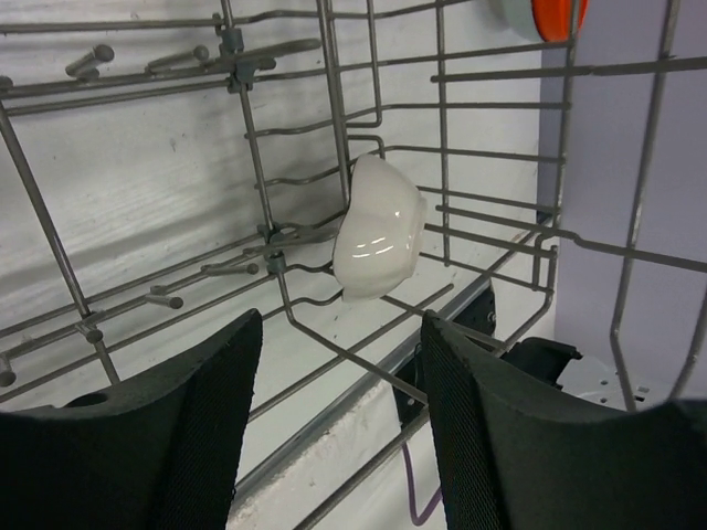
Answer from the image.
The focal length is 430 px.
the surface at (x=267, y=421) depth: 35.7 cm
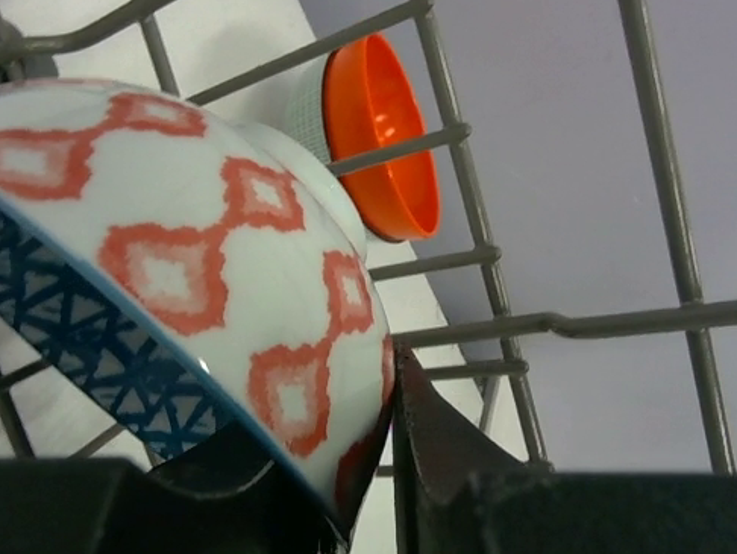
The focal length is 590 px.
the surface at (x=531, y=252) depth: 51.2 cm
